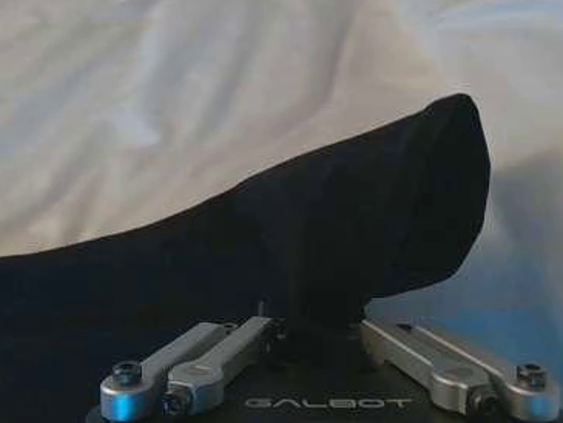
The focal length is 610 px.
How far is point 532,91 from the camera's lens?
0.27 m

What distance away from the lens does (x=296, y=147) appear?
35.5 cm

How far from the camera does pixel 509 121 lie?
27.2cm

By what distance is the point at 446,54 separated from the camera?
338 mm

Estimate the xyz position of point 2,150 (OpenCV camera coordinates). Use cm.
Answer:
(-22.5, -4.9, 48.3)

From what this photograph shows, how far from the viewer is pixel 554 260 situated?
22.0 centimetres

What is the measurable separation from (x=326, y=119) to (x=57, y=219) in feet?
0.62

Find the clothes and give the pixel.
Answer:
(99, 323)

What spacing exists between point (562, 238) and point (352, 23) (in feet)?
1.20

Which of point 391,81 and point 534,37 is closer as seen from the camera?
point 534,37

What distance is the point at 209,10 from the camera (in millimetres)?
579

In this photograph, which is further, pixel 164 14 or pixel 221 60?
pixel 164 14

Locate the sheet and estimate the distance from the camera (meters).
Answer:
(99, 30), 0.613 meters

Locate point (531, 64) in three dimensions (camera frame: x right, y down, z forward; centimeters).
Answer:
(11.7, -6.9, 27.9)

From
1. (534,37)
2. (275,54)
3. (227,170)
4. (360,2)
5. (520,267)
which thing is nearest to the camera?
(520,267)

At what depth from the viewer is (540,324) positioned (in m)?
0.22

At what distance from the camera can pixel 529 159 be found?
252mm

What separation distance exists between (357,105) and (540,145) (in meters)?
0.17

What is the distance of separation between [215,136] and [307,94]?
0.08 m
